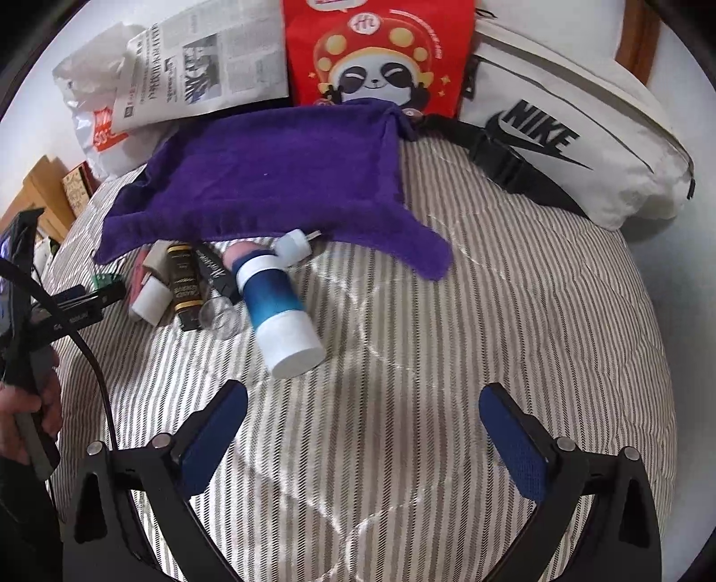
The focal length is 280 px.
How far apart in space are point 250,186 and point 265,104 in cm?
15.9

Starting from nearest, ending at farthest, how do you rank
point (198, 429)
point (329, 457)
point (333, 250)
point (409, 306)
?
point (198, 429) → point (329, 457) → point (409, 306) → point (333, 250)

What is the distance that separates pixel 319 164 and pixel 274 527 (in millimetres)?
319

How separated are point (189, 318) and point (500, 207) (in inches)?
11.76

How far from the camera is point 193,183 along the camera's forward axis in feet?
0.86

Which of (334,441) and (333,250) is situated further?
(333,250)

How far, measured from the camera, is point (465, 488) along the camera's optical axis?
129mm

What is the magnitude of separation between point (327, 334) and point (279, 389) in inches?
1.89

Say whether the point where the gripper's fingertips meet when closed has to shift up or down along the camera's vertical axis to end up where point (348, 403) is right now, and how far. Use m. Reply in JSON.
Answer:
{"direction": "down", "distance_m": 0.023}

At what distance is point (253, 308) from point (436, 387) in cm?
12.1

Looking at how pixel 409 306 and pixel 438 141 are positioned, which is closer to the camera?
pixel 409 306

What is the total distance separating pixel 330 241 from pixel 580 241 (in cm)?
26.6

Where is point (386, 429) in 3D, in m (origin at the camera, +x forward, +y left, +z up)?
(0.150, -0.014, -0.073)

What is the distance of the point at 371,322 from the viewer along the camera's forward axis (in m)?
0.18

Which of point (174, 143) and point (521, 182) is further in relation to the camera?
point (174, 143)

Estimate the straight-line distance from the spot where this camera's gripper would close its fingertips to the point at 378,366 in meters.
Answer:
0.04

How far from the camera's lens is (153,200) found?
0.26 m

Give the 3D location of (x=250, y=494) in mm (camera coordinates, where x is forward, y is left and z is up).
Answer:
(126, 68, -114)

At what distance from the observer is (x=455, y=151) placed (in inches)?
11.57

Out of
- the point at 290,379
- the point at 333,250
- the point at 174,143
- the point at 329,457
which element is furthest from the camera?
the point at 174,143

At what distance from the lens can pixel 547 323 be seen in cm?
18.2

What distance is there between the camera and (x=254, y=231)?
21.0cm

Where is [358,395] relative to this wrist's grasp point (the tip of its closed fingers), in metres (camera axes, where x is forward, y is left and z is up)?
(0.030, 0.004, -0.018)

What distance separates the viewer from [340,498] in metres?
0.13

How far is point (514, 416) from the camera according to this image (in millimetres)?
78

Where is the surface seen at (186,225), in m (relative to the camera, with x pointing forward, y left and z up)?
(0.203, 0.158, 0.070)

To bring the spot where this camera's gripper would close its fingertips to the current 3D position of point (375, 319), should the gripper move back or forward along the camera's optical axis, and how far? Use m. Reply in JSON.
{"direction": "forward", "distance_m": 0.055}
